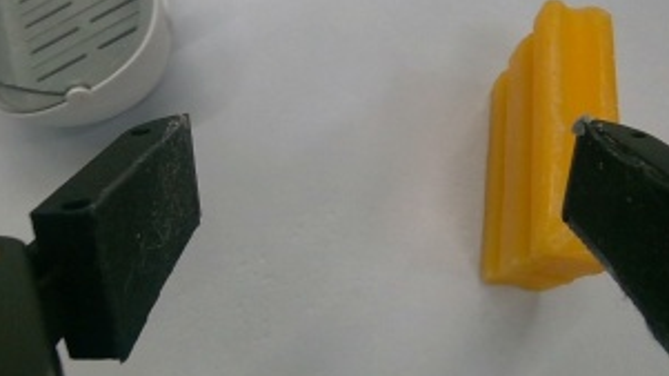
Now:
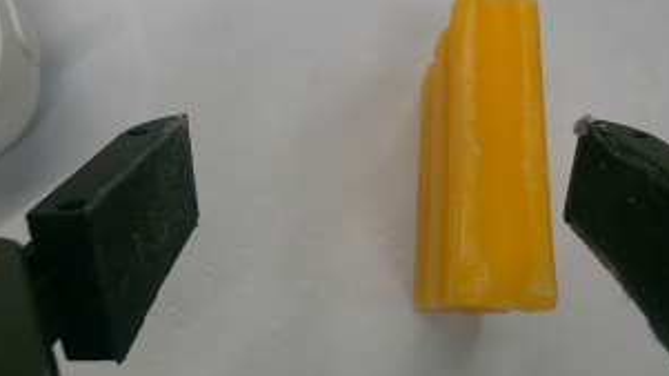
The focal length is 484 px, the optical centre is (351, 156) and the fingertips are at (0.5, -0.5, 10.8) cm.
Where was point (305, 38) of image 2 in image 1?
[389, 43]
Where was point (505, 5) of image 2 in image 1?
[584, 17]
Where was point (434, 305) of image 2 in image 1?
[512, 264]
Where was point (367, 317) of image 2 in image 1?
[437, 285]
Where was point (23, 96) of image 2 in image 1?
[157, 62]
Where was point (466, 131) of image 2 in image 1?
[553, 112]
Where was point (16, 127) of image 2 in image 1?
[146, 88]
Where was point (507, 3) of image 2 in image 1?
[586, 16]
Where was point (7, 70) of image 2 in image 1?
[156, 34]
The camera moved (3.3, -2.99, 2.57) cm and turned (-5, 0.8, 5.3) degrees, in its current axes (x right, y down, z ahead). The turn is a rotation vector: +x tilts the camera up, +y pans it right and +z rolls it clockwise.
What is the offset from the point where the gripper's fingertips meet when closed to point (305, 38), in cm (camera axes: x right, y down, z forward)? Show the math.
In image 1: (389, 43)
Lens distortion: small
With the camera's turn undone = (389, 43) rotated by (5, -0.8, -5.3) degrees = (370, -5)
Shift in x = 370 − 305 = 65 px
Pixels from centre = 370 − 351 = 19 px
Depth = (focal length × move right − pixels from centre × move ahead) / shift = (484 × 3.3 − 19 × 2.57) / 65 = (1597.2 − 48.83) / 65 = 1548.37 / 65 = 23.8 cm
Right of the camera = (x − centre x) × depth / focal length = (305 − 351) × 23.8 / 484 = -2.3 cm
Down from the camera = (y − centre y) × depth / focal length = (38 − 156) × 23.8 / 484 = -5.8 cm
From the fingertips = (right, down, depth) − fingertips = (-2.3, -5.8, 23.8) − (0.5, -0.5, 10.8) = (-2.8, -5.3, 13.0) cm
Between the fingers? no
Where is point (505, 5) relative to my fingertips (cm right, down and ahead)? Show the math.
In image 1: (584, 17)
Lens distortion: small
With the camera's turn undone = (584, 17) rotated by (5, -0.8, -5.3) degrees = (567, -50)
Shift in x = 567 − 505 = 62 px
Pixels from centre = 567 − 351 = 216 px
Depth = (focal length × move right − pixels from centre × move ahead) / shift = (484 × 3.3 − 216 × 2.57) / 62 = (1597.2 − 555.12) / 62 = 1042.08 / 62 = 16.8 cm
Right of the camera = (x − centre x) × depth / focal length = (505 − 351) × 16.8 / 484 = 5.3 cm
Down from the camera = (y − centre y) × depth / focal length = (5 − 156) × 16.8 / 484 = -5.2 cm
From the fingertips = (right, down, depth) − fingertips = (5.3, -5.2, 16.8) − (0.5, -0.5, 10.8) = (4.8, -4.7, 6.0) cm
Between the fingers? no
